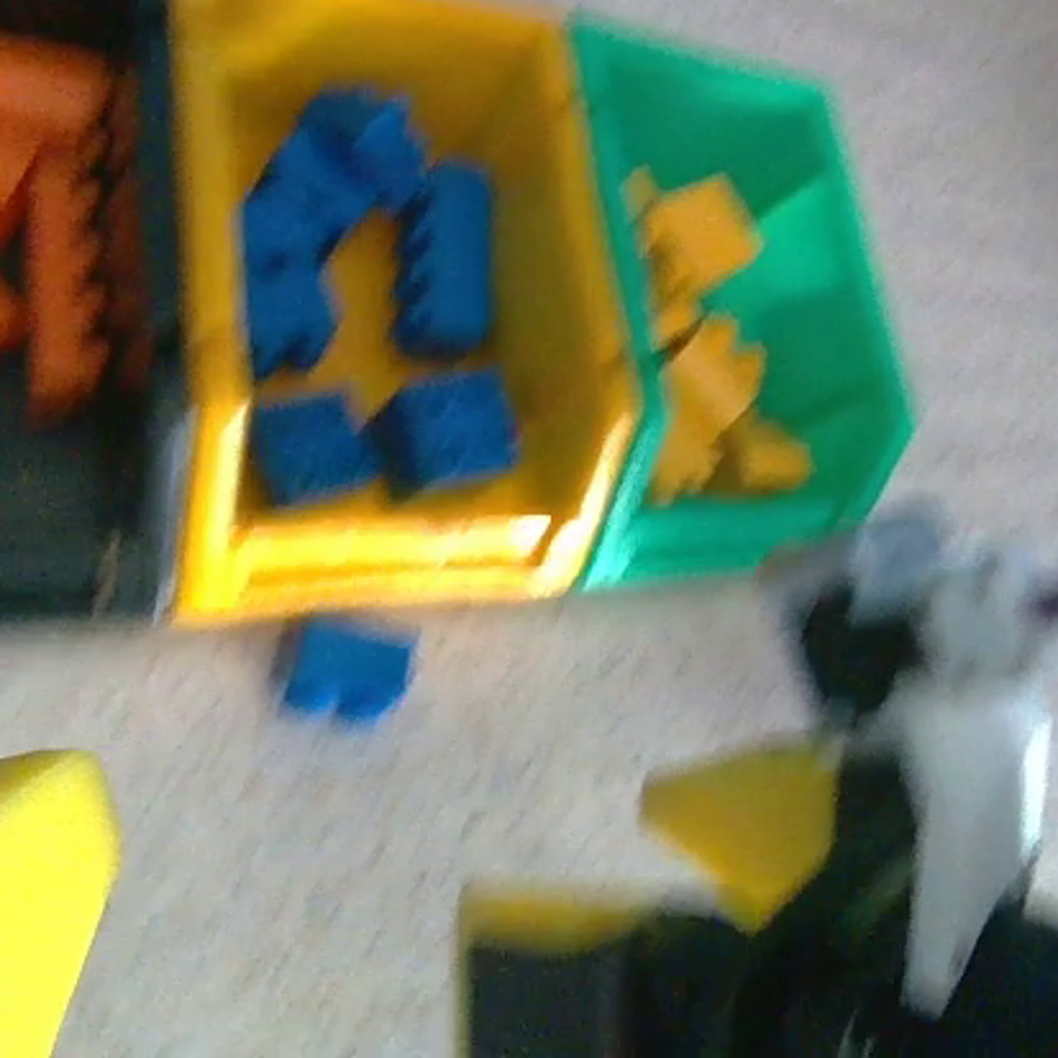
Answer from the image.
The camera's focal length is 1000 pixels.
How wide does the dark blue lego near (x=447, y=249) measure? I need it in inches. 1 in or so.
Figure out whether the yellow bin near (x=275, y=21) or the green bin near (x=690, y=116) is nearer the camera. The yellow bin is the nearer one.
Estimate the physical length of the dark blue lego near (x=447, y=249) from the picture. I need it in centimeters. About 7 cm.
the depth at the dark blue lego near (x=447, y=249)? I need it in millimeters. That's 325 mm.
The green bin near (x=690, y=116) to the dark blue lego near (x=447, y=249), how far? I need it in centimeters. Approximately 11 cm.
